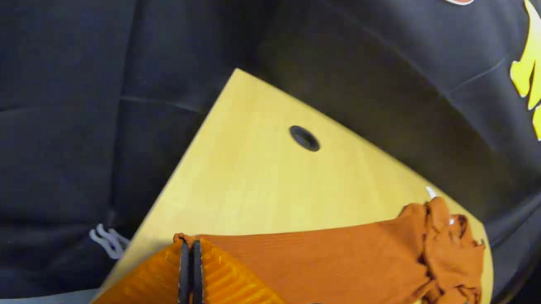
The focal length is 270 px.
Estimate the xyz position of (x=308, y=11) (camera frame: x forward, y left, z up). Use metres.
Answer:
(0.366, -0.075, 0.246)

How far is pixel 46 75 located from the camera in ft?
0.878

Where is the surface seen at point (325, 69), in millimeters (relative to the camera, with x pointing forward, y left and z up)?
(443, -104, 160)

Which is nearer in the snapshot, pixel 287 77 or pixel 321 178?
pixel 321 178

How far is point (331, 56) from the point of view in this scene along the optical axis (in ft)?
1.377

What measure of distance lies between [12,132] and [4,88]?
9.2 centimetres

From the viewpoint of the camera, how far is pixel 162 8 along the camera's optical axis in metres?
0.345

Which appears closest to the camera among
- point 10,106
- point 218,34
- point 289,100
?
point 10,106

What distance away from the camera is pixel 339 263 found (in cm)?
22.8

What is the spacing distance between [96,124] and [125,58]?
148 mm

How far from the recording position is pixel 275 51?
17.26 inches

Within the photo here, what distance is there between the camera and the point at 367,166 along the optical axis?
1.469 feet

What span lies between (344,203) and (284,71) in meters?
0.287

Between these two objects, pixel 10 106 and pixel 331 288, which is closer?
pixel 331 288

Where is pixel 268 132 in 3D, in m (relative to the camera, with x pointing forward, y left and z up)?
(0.349, 0.002, 0.029)

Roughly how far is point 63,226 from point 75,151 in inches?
9.81

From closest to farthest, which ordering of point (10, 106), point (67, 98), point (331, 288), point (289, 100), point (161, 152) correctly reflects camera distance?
point (331, 288) < point (10, 106) < point (67, 98) < point (289, 100) < point (161, 152)

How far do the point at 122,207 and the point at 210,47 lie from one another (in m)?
0.502

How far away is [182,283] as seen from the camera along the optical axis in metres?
0.095

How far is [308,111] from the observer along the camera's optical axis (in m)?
0.487

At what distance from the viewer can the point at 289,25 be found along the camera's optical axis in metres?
0.393

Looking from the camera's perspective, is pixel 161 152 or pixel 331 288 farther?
pixel 161 152

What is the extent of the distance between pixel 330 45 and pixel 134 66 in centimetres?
34.3
